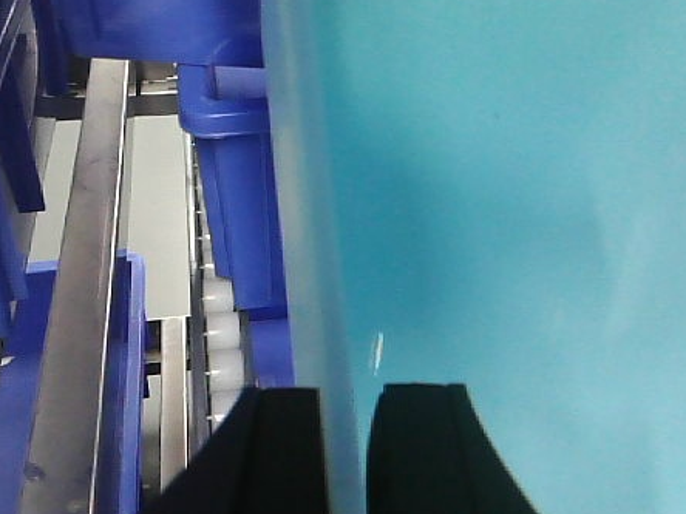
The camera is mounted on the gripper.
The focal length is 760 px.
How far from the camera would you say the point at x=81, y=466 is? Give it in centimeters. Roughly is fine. Depth: 40 centimeters.
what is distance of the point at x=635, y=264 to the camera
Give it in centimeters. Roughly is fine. Estimated at 23 centimeters.
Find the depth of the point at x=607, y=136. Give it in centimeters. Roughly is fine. Close to 22 centimeters.
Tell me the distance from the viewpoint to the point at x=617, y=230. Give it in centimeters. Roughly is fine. That's 23 centimeters.
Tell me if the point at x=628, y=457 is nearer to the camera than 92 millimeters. No.
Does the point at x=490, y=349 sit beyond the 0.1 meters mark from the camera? Yes.
